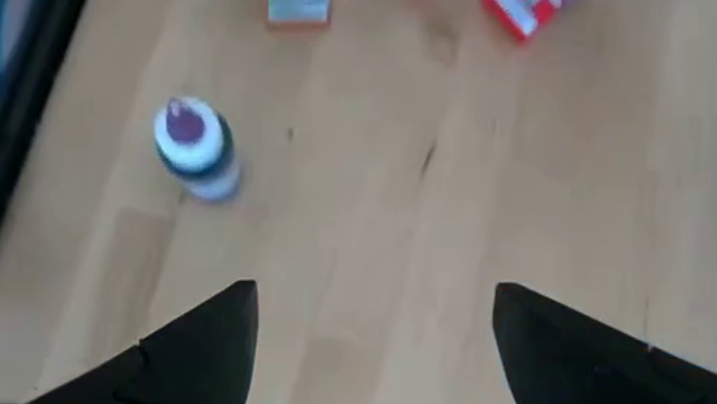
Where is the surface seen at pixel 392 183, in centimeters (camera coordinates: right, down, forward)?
(2.1, -1.2, 32.1)

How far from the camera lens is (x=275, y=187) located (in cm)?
30.9

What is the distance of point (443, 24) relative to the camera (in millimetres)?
344

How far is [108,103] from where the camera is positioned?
0.303m

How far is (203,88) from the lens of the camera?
313 mm

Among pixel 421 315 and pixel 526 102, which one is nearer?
pixel 421 315

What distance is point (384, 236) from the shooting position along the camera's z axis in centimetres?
31.4

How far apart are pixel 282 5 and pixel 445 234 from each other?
170 mm

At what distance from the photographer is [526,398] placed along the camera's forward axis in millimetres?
93

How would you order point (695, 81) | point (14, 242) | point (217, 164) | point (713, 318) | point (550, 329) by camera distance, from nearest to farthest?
1. point (550, 329)
2. point (217, 164)
3. point (14, 242)
4. point (713, 318)
5. point (695, 81)

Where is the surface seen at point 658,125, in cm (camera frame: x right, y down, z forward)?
(20.5, -5.2, 35.6)

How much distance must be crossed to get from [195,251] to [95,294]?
2.40 inches

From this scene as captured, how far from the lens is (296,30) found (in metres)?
0.328

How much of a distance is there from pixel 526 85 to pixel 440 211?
10.6 centimetres

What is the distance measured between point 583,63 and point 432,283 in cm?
18.5

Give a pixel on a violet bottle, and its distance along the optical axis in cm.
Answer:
(195,144), 21.1 cm

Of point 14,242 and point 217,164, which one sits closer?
point 217,164

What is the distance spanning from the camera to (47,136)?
29.4 centimetres
